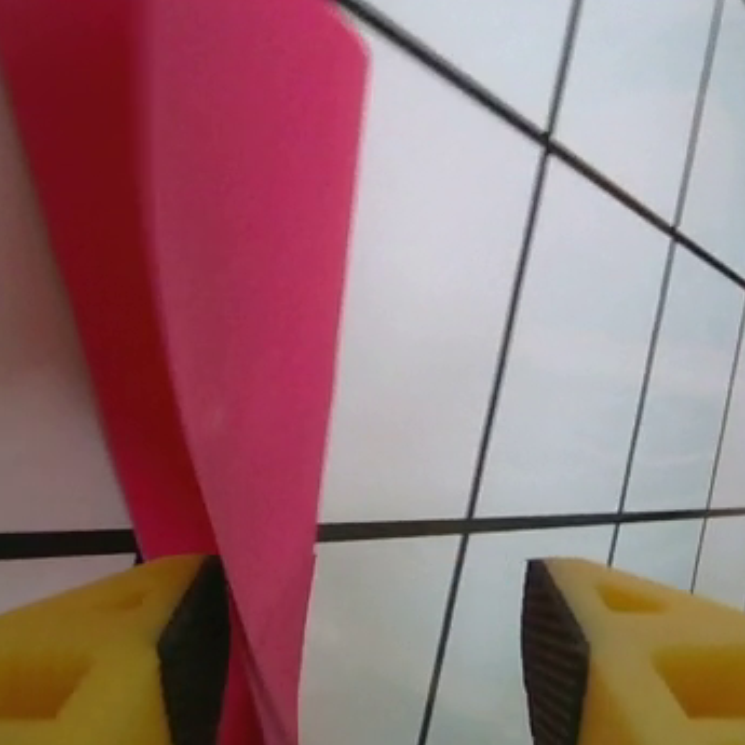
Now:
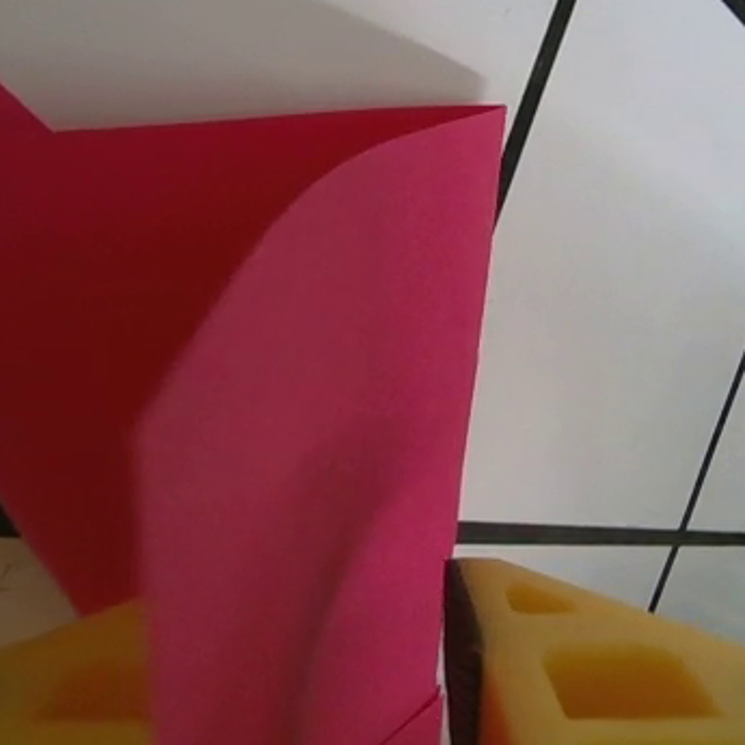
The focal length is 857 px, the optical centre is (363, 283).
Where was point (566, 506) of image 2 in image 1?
[342, 505]
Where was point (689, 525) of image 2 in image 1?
[476, 513]
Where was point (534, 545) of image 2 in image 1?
[315, 543]
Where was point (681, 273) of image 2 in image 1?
[419, 289]
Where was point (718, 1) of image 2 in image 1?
[409, 59]
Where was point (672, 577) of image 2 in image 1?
[467, 563]
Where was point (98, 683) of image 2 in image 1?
on the gripper
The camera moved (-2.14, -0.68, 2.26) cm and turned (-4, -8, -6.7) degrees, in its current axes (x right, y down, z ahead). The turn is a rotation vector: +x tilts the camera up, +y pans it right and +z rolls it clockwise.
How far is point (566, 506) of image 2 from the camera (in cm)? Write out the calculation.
Match in image 1: (342, 505)
Lens distortion: small
Corrected for the turn = (342, 505) rotated by (4, 8, 6.7) degrees = (439, 446)
Parallax in x = 439 − 566 = -127 px
Pixels from centre = 439 − 363 = 76 px
Depth = (focal length × move right − pixels from centre × move ahead) ÷ parallax = (857 × (-2.14) − 76 × 2.26) ÷ (-127) = (-1833.98 − 171.76) ÷ (-127) = -2005.74 ÷ (-127) = 15.8 cm
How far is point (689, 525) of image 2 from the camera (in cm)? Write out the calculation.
Match in image 1: (476, 513)
Lens distortion: small
Corrected for the turn = (476, 513) rotated by (4, 8, 6.7) degrees = (573, 474)
Parallax in x = 573 − 689 = -116 px
Pixels from centre = 573 − 363 = 210 px
Depth = (focal length × move right − pixels from centre × move ahead) ÷ parallax = (857 × (-2.14) − 210 × 2.26) ÷ (-116) = (-1833.98 − 474.6) ÷ (-116) = -2308.58 ÷ (-116) = 19.9 cm
